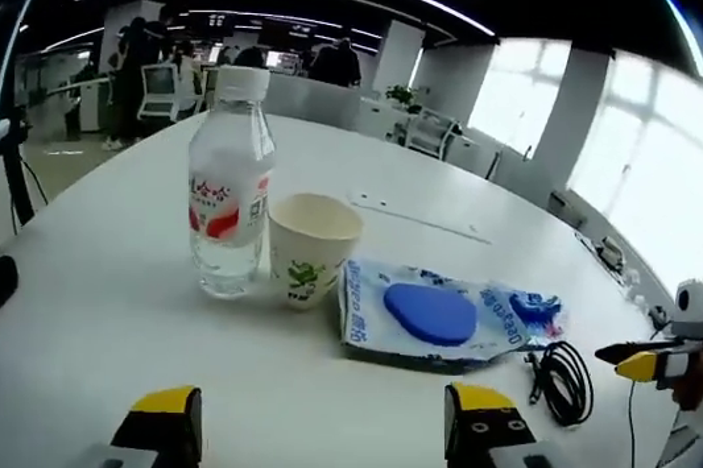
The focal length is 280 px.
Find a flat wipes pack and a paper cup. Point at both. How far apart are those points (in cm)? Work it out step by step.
Flat wipes pack: at (427, 318), depth ≈ 24.4 cm
Paper cup: at (314, 251), depth ≈ 19.0 cm
Difference in the image plane ≈ 11.9 cm
Depth difference = 24.4 − 19.0 = 5.4 cm
Total distance = √(difference in the image plane² + depth difference²) = √(11.9² + 5.4²) = 13.1 cm
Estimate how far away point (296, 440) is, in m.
0.15
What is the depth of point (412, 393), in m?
0.20
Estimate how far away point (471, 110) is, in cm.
345.4
